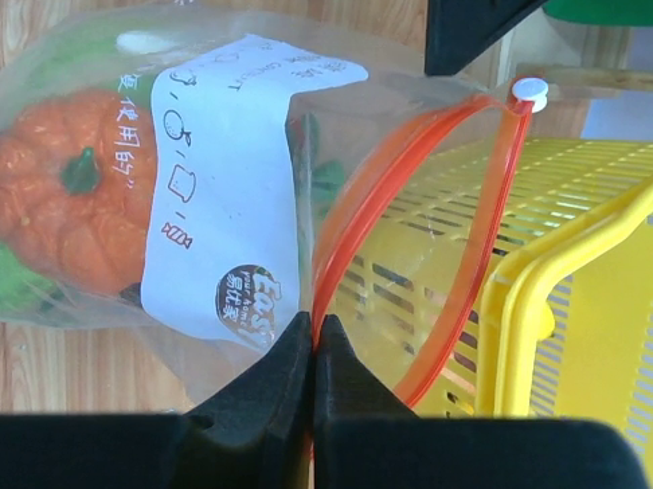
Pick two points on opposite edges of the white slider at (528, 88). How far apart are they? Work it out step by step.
True size ≈ 1.6 cm
Edge pixels: (517, 80), (546, 101)
Size in pixels = √((546 - 517)² + (101 - 80)²) = 36 px
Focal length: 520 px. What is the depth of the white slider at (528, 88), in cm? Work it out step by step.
Distance from the camera = focal length · true size / size in pixels = 520 · 1.6 / 36 = 23.1 cm
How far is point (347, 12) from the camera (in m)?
0.398
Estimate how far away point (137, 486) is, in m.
0.031
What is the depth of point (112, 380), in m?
0.373
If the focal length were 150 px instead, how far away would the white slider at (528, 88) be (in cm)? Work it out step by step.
Distance from the camera = focal length · true size / size in pixels = 150 · 1.6 / 36 = 6.7 cm
